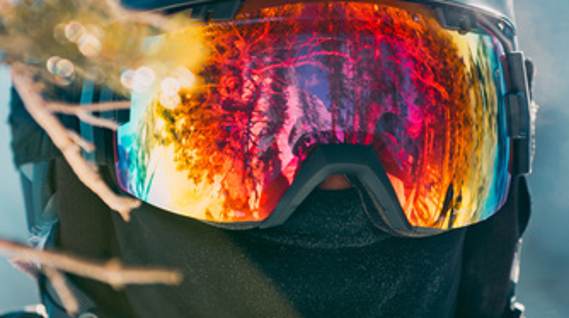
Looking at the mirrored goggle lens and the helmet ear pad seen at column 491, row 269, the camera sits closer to the mirrored goggle lens.
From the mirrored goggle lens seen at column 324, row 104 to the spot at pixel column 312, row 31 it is 3 cm.
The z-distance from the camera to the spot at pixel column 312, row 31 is 45 cm.
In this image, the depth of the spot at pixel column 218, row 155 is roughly 45 cm.
